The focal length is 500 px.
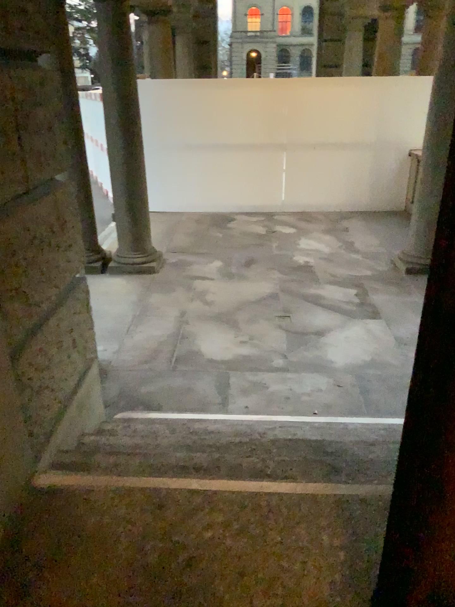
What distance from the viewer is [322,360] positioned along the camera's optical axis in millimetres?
4219

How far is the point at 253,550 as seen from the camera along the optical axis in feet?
5.41

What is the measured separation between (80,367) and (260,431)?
1081 millimetres

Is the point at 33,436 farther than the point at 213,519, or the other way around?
the point at 33,436

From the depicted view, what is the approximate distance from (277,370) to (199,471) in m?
2.06

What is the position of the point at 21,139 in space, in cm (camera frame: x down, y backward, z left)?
(-60, -193, 79)

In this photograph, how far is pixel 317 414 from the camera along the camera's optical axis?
11.3ft

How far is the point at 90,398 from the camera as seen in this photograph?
288 cm

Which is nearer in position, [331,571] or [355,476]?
[331,571]

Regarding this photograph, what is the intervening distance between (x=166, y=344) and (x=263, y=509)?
2.81 m

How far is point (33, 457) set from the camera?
203cm

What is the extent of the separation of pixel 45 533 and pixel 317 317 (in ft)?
11.8

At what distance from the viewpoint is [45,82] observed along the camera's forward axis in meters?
2.13

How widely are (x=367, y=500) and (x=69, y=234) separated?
177 centimetres

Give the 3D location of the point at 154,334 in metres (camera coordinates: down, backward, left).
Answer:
(0.35, -4.67, 0.67)

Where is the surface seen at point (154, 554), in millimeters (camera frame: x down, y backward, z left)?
(836, -1629, 235)

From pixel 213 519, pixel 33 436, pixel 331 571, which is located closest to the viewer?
pixel 331 571

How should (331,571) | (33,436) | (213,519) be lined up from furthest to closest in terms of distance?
1. (33,436)
2. (213,519)
3. (331,571)

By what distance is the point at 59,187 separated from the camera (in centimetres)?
234

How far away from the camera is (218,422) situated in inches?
124

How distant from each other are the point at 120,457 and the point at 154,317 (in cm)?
274

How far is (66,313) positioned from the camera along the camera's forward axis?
96.8 inches
